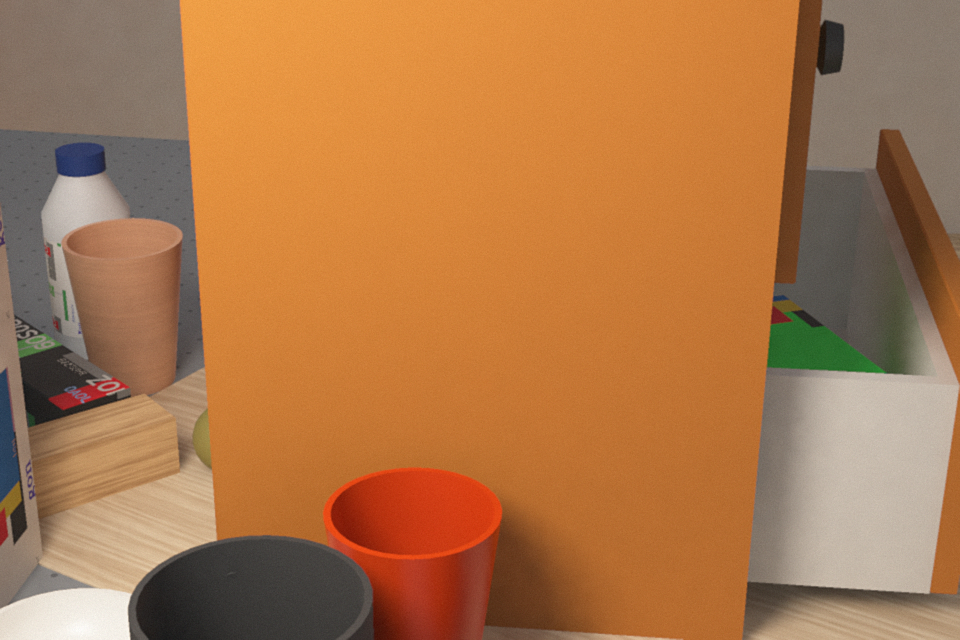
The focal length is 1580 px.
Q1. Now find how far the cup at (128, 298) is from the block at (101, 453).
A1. 12.2 centimetres

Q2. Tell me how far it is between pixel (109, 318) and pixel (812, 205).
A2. 43.3 centimetres

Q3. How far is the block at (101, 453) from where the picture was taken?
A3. 83.5 centimetres

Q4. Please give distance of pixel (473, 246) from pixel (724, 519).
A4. 16.8 centimetres

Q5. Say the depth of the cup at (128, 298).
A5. 92.4 centimetres

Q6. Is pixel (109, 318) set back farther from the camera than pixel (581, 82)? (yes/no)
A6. yes

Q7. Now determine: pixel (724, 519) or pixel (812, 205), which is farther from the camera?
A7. pixel (812, 205)

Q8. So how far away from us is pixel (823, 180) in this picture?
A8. 97.1 centimetres

